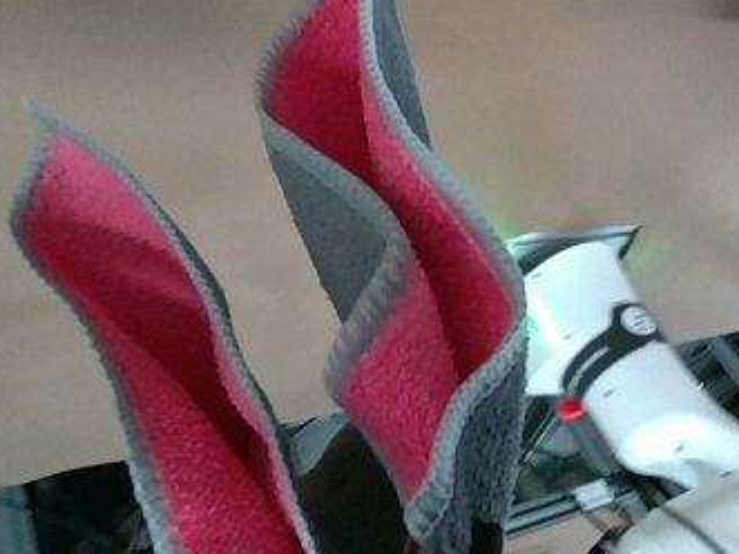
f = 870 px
Does the camera see the cloth at (371, 347) from a shorter distance than pixel (461, 135)? yes
Work out whether pixel (720, 226) or pixel (440, 459) is the more distant one. pixel (720, 226)
How far into the scene is pixel (731, 454), counting from the camera? Round it. 83 cm
Pixel (302, 284) vs pixel (331, 226), which is nearer the lens? pixel (331, 226)
How far is pixel (193, 188) from where the picture was taken? Round it. 68 cm
I need the actual distance from pixel (731, 454) to the cloth at (371, 347), not the on-screen one. Round it. 79 cm
